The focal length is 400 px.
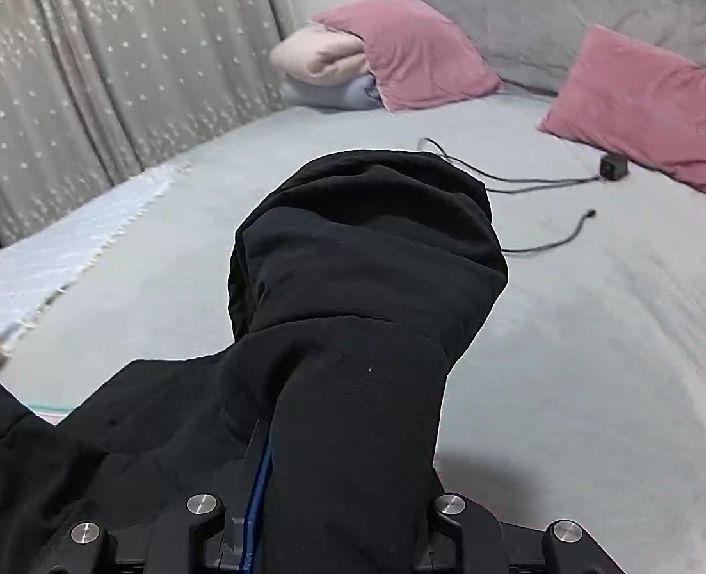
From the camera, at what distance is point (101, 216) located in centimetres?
101.5

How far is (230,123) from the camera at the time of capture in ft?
7.244

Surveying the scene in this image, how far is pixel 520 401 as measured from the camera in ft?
1.145

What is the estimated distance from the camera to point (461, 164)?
78.3 cm

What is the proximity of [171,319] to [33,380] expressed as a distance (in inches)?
11.49

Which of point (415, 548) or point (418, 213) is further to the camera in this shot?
point (418, 213)

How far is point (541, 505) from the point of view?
265 millimetres

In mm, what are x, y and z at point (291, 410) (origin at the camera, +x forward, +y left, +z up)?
(98, 16, -32)

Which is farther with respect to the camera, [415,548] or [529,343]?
[529,343]

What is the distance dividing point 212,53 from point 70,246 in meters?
1.623

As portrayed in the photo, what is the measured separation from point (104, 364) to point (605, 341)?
663 mm

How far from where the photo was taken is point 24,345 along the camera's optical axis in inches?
22.80

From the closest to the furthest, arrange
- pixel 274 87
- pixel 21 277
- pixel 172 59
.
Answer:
pixel 21 277 < pixel 172 59 < pixel 274 87

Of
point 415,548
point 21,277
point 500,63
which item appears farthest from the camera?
point 500,63

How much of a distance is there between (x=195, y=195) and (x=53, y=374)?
1.889 feet

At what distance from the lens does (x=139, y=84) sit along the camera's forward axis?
1.765 metres

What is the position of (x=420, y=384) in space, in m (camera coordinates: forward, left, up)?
(0.105, -0.019, -0.026)

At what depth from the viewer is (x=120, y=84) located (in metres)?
1.703

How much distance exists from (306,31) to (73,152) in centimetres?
143.5

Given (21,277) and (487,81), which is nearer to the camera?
(21,277)

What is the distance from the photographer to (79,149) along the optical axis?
1.709 m

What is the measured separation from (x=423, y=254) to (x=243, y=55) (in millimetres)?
2451

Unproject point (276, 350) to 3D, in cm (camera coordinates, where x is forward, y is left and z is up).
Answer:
(11.3, 2.2, -1.9)
